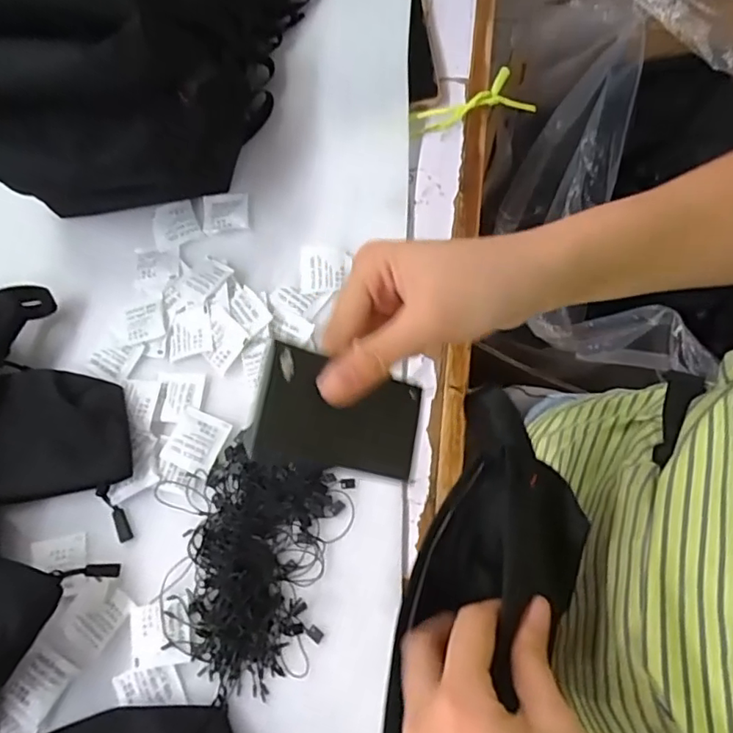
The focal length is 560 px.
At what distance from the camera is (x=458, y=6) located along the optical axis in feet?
1.760

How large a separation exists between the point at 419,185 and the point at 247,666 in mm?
392

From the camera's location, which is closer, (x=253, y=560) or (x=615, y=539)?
(x=615, y=539)

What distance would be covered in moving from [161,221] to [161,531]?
10.26 inches

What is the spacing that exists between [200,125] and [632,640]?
454 mm

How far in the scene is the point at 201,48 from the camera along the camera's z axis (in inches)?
16.79

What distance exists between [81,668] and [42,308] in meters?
0.275

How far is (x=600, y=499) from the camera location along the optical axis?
0.347 meters

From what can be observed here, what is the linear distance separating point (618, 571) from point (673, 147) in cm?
73.4

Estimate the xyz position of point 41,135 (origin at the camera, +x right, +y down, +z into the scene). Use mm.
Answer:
(-241, -171, 416)

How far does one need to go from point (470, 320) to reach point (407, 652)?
152mm

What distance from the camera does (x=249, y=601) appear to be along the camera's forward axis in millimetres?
367

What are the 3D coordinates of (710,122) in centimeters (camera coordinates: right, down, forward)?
(49.9, -35.4, 81.1)

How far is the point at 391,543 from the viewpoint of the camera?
1.262 feet

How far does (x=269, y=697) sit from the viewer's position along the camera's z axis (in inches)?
13.93

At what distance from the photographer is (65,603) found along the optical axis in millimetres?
389

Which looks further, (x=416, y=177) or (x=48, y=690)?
(x=416, y=177)

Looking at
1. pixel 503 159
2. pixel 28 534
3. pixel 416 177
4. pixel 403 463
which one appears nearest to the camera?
pixel 403 463

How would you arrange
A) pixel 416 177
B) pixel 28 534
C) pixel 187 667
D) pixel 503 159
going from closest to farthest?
pixel 187 667 < pixel 28 534 < pixel 416 177 < pixel 503 159

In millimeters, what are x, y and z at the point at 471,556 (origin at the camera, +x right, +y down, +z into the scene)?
(61, 110, 324)

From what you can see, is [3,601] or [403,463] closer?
[403,463]

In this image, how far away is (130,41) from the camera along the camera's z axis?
388mm

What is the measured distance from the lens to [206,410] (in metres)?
0.425
